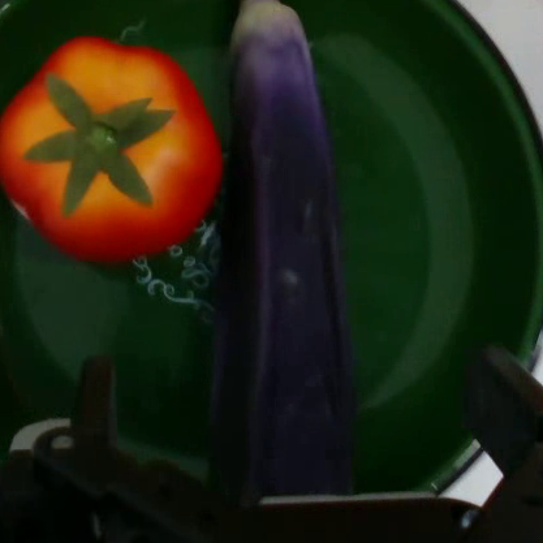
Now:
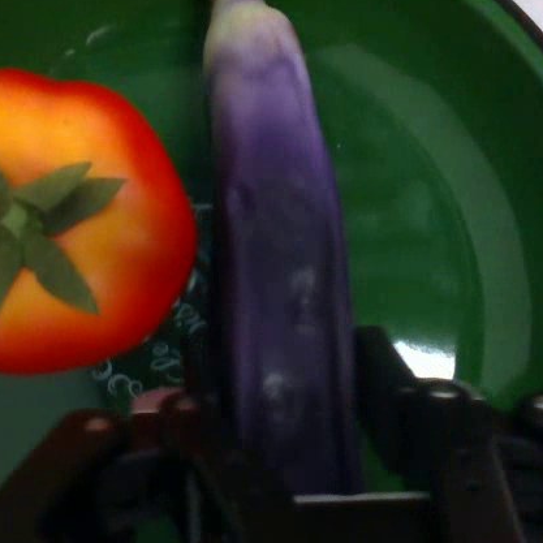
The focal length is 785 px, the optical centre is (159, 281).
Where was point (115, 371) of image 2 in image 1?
[153, 277]
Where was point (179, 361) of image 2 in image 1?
[202, 271]
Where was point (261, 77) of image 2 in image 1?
[275, 53]
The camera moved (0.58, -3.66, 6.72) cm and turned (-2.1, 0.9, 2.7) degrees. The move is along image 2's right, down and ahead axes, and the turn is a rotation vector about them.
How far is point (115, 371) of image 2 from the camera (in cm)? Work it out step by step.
Same point in image 1: (153, 277)
Lens distortion: small
Without the rotation = (153, 277) rotated by (2.1, -0.9, -2.7) degrees = (140, 249)
Shift in y = 249 - 371 = -122 px
Pixels from centre = 249 - 281 = -32 px
Depth = (focal length · move down - pixels from centre · move ahead) / shift = (785 · (-3.66) - (-32) · 6.72) / (-122) = (-2873.1 - (-215.04)) / (-122) = -2658.06 / (-122) = 21.8 cm
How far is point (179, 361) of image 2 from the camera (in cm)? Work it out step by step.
Same point in image 1: (202, 271)
Lens distortion: small
Without the rotation = (202, 271) rotated by (2.1, -0.9, -2.7) degrees = (188, 240)
Shift in y = 240 - 361 = -121 px
Pixels from centre = 240 - 281 = -41 px
Depth = (focal length · move down - pixels from centre · move ahead) / shift = (785 · (-3.66) - (-41) · 6.72) / (-121) = (-2873.1 - (-275.52)) / (-121) = -2597.58 / (-121) = 21.5 cm
